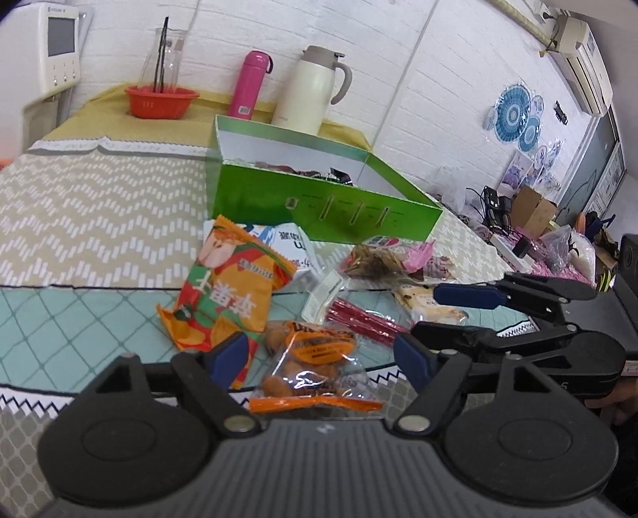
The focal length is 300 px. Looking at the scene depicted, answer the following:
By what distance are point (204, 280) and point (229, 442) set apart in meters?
0.141

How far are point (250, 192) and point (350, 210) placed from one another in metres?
0.108

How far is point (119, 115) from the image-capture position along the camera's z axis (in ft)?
1.508

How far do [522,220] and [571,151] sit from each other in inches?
35.69

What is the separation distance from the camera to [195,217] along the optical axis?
0.274 meters

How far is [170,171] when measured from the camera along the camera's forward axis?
0.333m

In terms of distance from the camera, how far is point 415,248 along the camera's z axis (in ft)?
0.921

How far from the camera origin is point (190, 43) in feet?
1.762

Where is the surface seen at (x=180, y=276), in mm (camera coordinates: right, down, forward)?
(-113, 9, 206)

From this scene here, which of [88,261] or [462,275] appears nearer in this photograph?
[88,261]

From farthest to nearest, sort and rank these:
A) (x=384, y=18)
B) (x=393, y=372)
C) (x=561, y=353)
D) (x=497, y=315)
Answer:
(x=384, y=18), (x=497, y=315), (x=393, y=372), (x=561, y=353)

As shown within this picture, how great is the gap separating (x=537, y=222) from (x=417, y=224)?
4.902 feet

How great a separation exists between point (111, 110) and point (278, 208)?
1.909ft

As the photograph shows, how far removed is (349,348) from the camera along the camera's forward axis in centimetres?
16.1

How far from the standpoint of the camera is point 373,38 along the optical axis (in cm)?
70.3

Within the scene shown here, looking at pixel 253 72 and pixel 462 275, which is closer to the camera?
pixel 462 275

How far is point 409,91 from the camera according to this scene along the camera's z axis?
86.8cm

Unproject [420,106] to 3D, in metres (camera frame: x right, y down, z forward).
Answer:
(0.325, -0.568, 0.920)

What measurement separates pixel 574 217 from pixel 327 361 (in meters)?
3.181

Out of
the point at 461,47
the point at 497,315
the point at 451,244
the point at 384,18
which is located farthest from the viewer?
the point at 461,47

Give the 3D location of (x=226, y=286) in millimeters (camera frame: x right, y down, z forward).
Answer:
(-65, 13, 180)

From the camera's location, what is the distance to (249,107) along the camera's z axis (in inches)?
25.99

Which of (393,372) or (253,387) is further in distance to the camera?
(393,372)
